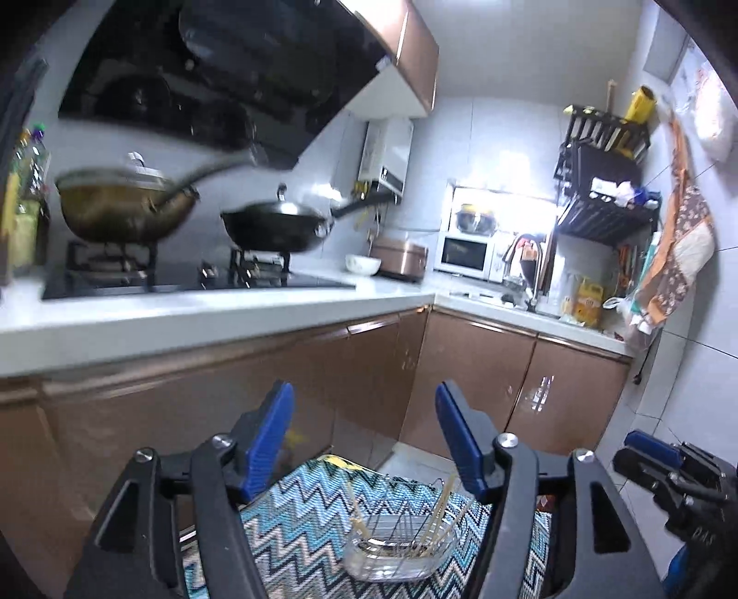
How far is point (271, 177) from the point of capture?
0.97m

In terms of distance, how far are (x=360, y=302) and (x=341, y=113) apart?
1.15 m

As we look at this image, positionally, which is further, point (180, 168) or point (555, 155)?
point (555, 155)

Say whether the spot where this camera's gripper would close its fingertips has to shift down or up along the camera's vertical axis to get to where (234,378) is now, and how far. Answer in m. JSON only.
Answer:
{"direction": "down", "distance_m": 0.061}

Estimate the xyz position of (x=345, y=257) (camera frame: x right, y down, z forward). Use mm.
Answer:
(-106, -289, 1523)

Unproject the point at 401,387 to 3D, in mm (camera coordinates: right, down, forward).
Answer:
(141, 300, 1065)

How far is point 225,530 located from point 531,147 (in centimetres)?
194.6

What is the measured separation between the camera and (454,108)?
4.911 feet

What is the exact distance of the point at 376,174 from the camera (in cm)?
135.4

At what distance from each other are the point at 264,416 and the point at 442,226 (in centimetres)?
170.3

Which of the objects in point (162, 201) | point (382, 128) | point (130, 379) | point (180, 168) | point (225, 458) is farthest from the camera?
point (382, 128)

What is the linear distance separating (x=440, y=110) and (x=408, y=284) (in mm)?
1297

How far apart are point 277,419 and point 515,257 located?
5.223 feet

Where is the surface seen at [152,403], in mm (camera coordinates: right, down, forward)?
(-246, 108, 246)

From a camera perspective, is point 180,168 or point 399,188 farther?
point 399,188

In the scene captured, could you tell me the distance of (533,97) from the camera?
1178mm

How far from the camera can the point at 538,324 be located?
921mm

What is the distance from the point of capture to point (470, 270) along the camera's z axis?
1536 mm

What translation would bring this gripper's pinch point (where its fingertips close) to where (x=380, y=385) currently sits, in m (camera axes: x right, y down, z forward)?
(0.047, 0.197, 0.721)

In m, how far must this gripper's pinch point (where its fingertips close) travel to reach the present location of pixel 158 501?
0.10

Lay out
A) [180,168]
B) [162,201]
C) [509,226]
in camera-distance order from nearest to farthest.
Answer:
[162,201] < [180,168] < [509,226]

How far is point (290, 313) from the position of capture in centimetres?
42.7

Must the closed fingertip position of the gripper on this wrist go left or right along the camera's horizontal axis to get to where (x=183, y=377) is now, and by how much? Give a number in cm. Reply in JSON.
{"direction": "left", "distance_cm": 21.9}

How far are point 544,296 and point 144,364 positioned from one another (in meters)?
1.68

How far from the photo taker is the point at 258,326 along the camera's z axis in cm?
37.5

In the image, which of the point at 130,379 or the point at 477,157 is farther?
the point at 477,157

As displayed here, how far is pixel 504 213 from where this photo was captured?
145.4 cm
